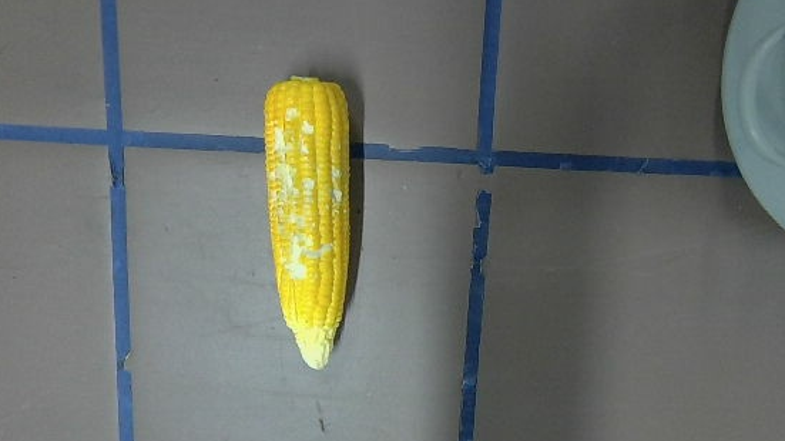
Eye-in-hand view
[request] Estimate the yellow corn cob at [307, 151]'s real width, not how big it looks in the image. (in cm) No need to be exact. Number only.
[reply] 5
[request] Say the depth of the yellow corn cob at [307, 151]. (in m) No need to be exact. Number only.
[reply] 0.38
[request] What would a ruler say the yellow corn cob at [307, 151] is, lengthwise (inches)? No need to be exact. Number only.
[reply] 7
